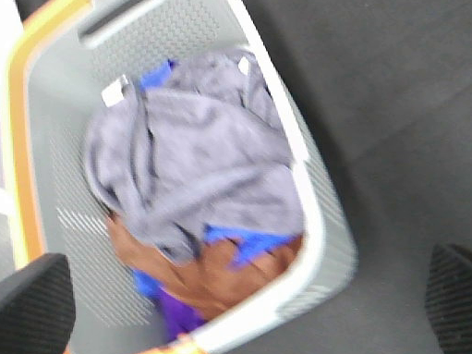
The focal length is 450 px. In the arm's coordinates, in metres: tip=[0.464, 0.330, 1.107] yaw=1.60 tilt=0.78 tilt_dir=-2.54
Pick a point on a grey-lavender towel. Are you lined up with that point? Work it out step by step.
Grey-lavender towel: pixel (195, 155)
Going straight down, the gripper lands at: (420, 287)
Error right in the image: about -0.225 m
Error up in the image: about 0.142 m
Image right, in the arm's axes = (cos(yaw), sin(yaw)) = (cos(1.60), sin(1.60)) = (-0.029, 1.000)
Image up, in the arm's axes = (-sin(yaw), cos(yaw)) = (-1.000, -0.029)
Move = error right * image right + error up * image up = -0.225 * (-0.029, 1.000) + 0.142 * (-1.000, -0.029) = (-0.135, -0.229) m
New position = tip + move = (0.464, 0.330) + (-0.135, -0.229) = (0.329, 0.101) m
Distance to move = sqrt((-0.135)^2 + (-0.229)^2) = 0.266 m
Lined up (within 0.02 m)? 0.266 >= 0.02, so no
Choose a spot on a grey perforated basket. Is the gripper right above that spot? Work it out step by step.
Grey perforated basket: pixel (318, 227)
Going straight down, the gripper lands at: (420, 287)
Error right in the image: about -0.036 m
Error up in the image: about 0.035 m
Image right, in the arm's axes = (cos(yaw), sin(yaw)) = (cos(1.60), sin(1.60)) = (-0.029, 1.000)
Image up, in the arm's axes = (-sin(yaw), cos(yaw)) = (-1.000, -0.029)
Move = error right * image right + error up * image up = -0.036 * (-0.029, 1.000) + 0.035 * (-1.000, -0.029) = (-0.034, -0.037) m
New position = tip + move = (0.464, 0.330) + (-0.034, -0.037) = (0.430, 0.293) m
Distance to move = sqrt((-0.034)^2 + (-0.037)^2) = 0.050 m
Lined up (within 0.02 m)? 0.050 >= 0.02, so no
